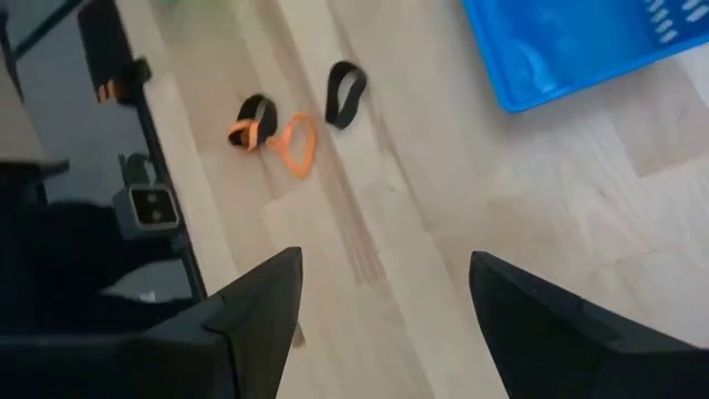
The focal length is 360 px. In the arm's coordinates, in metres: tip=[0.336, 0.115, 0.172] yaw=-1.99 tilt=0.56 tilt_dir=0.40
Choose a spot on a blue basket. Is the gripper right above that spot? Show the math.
Blue basket: pixel (559, 44)
Spot straight below the gripper: (468, 229)
Offset right in the picture ≈ 0.062 m
Offset up in the picture ≈ 0.129 m
Picture right, in the arm's axes = (cos(yaw), sin(yaw)) = (cos(-1.99), sin(-1.99)) = (-0.407, -0.913)
Picture up, in the arm's axes = (-sin(yaw), cos(yaw)) = (0.913, -0.407)
Move = offset right × picture right + offset up × picture up = 0.062 × (-0.407, -0.913) + 0.129 × (0.913, -0.407) = (0.093, -0.109) m
New position = tip + move = (0.336, 0.115) + (0.093, -0.109) = (0.429, 0.006) m
Distance to move = √(0.093² + (-0.109)²) = 0.143 m
Lined up (within 0.02 m)? 0.143 ≥ 0.02, so no
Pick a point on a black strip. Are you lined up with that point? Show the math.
Black strip: pixel (338, 116)
Spot straight below the gripper: (468, 229)
Offset right in the picture ≈ -0.099 m
Offset up in the picture ≈ 0.090 m
Picture right, in the arm's axes = (cos(yaw), sin(yaw)) = (cos(-1.99), sin(-1.99)) = (-0.407, -0.913)
Picture up, in the arm's axes = (-sin(yaw), cos(yaw)) = (0.913, -0.407)
Move = offset right × picture right + offset up × picture up = -0.099 × (-0.407, -0.913) + 0.090 × (0.913, -0.407) = (0.122, 0.054) m
New position = tip + move = (0.336, 0.115) + (0.122, 0.054) = (0.458, 0.169) m
Distance to move = √(0.122² + 0.054²) = 0.133 m
Lined up (within 0.02 m)? 0.133 ≥ 0.02, so no
